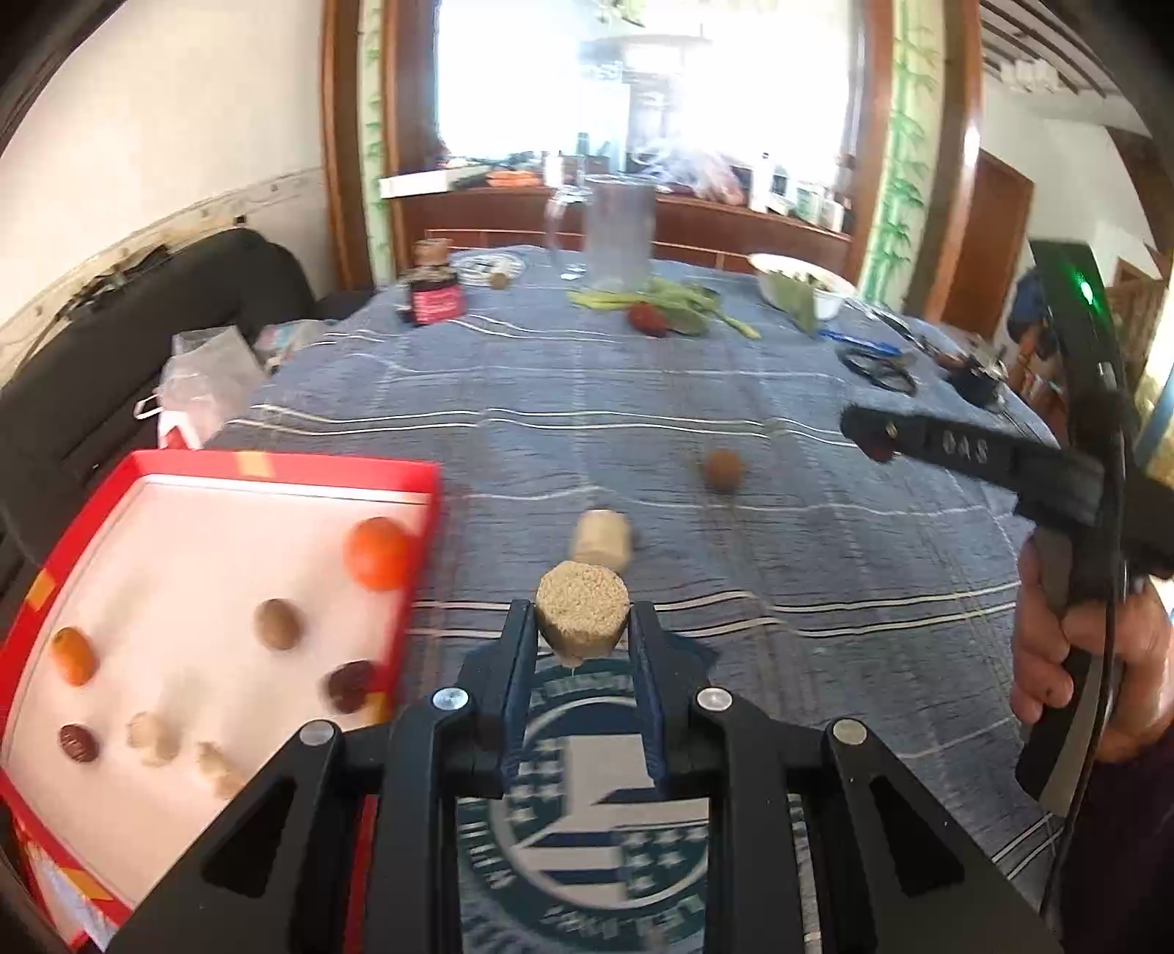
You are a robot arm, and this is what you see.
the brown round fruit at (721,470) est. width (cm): 2.6
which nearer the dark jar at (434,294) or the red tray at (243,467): red tray
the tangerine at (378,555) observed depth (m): 0.176
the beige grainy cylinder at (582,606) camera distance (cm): 11.2
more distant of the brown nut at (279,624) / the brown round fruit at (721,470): brown round fruit
